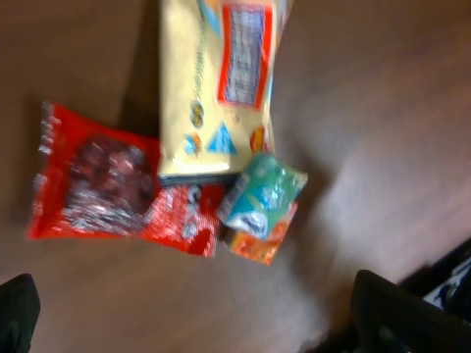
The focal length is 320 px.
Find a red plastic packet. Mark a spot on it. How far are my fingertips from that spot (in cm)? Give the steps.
Where the fingertips would meet: at (193, 289), depth ≈ 9.5 cm
Red plastic packet: at (96, 182), depth ≈ 25.9 cm
Ahead = object depth - fingertip depth = 25.9 - 9.5 = 16.4 cm
Right of the fingertips ≈ -8.1 cm
Down from the fingertips ≈ -2.9 cm
Distance = √(ahead² + right² + down²) = √(16.4² + (-8.1)² + (-2.9)²) = 18.5 cm
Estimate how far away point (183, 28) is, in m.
0.266
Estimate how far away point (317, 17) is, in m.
0.328
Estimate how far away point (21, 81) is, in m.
0.253
